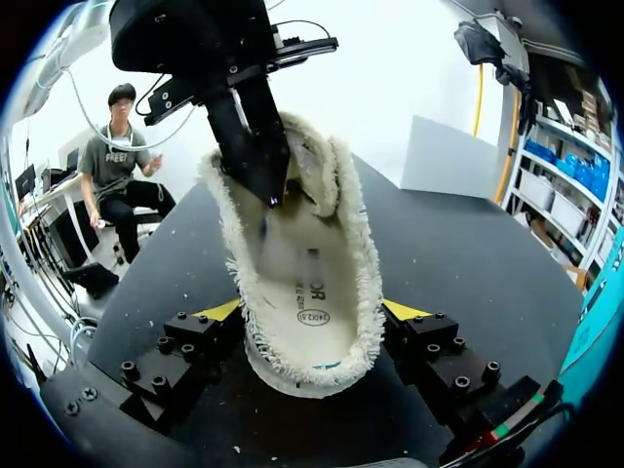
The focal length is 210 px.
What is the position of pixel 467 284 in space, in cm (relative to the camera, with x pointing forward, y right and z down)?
(15.5, 15.1, 5.1)

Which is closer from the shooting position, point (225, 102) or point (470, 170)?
point (225, 102)

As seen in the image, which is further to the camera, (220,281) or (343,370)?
(220,281)

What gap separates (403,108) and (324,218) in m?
1.667

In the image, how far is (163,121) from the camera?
1.116 metres

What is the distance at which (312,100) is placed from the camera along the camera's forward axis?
4.105ft

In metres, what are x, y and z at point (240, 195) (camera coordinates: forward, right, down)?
(0.127, -0.047, -0.023)

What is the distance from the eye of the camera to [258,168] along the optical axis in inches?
4.76

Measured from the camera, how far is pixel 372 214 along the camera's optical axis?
0.262m

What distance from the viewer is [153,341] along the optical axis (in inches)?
3.66

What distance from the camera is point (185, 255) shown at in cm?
17.0

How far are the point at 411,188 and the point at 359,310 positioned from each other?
1.094ft

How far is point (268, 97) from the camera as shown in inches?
3.88

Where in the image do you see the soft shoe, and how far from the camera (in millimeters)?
[336,194], 116 millimeters

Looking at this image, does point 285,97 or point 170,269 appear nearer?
point 170,269

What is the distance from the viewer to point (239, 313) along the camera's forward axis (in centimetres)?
9.8

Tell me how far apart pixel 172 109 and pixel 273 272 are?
4.82 inches

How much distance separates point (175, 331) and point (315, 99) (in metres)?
1.538
